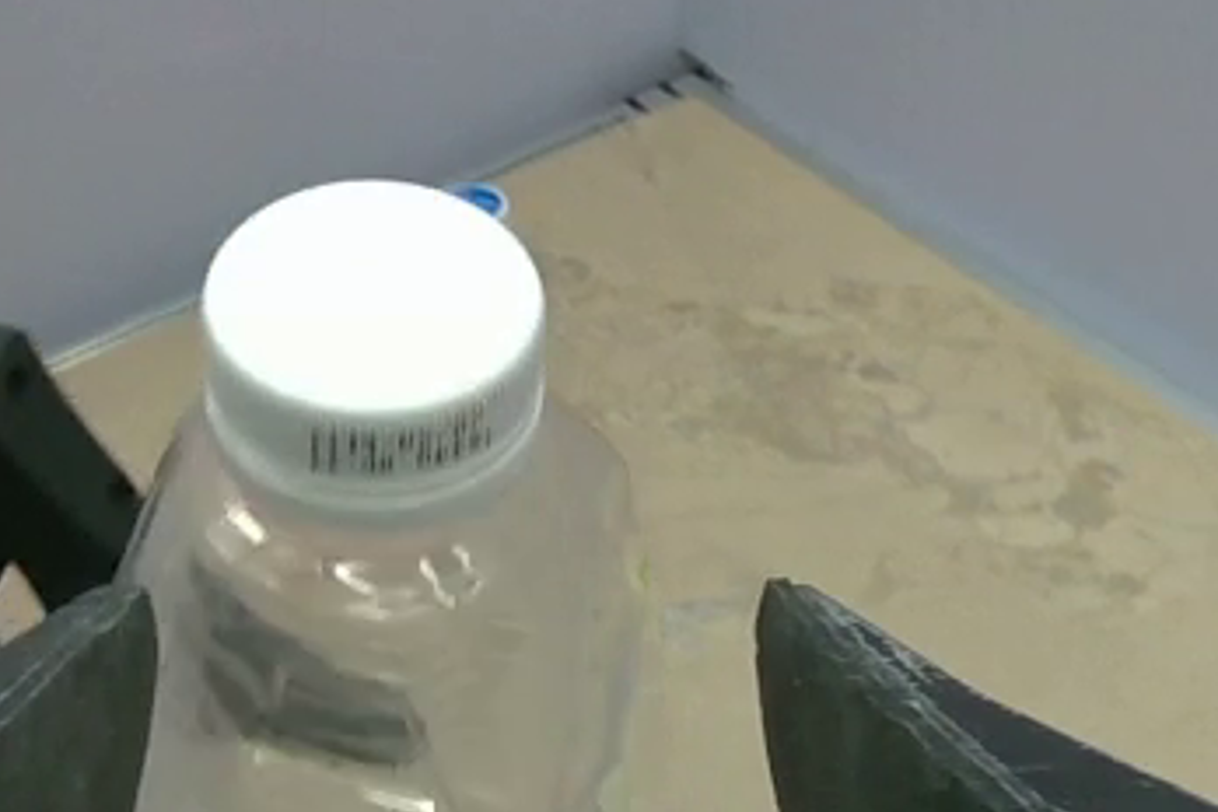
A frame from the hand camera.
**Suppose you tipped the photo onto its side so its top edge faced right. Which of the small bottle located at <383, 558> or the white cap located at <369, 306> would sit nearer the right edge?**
the white cap

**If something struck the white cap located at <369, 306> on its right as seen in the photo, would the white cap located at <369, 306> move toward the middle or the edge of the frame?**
the edge

